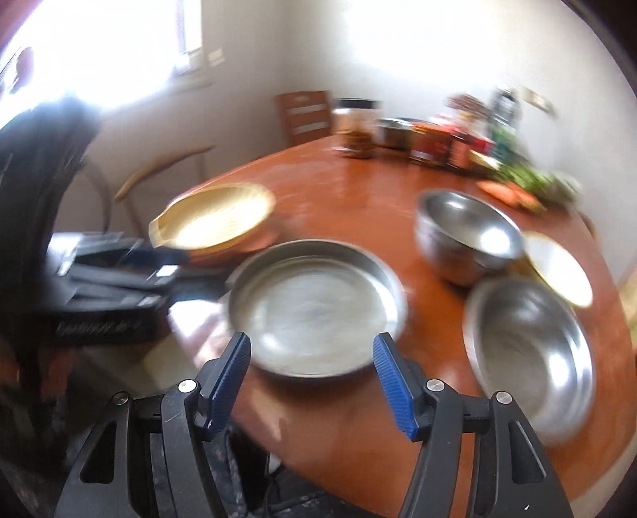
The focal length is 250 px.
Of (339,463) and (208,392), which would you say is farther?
(339,463)

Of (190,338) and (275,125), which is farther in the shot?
(275,125)

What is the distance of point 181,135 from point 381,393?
119.3 centimetres

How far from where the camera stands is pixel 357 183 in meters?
0.397

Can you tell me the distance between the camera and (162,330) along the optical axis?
92mm

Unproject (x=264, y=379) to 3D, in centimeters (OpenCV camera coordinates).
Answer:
(-3.5, 7.6, 16.0)

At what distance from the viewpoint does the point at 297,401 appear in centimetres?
14.8

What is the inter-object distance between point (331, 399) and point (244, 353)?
78 millimetres

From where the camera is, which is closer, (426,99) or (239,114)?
(426,99)

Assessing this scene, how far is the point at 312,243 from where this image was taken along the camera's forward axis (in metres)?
0.221

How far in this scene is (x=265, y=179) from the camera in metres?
0.422

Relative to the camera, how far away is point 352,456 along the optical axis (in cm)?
11.8

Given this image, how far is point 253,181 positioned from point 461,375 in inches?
16.67

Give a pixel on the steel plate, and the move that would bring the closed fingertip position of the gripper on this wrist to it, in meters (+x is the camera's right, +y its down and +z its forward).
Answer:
(314,307), offset (-0.001, -0.009, 0.066)

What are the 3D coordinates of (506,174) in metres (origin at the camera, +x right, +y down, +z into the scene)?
(0.451, -0.229, 0.409)

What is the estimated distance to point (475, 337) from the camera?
127 mm

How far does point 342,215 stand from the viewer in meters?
0.317

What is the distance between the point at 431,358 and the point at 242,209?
0.881 ft
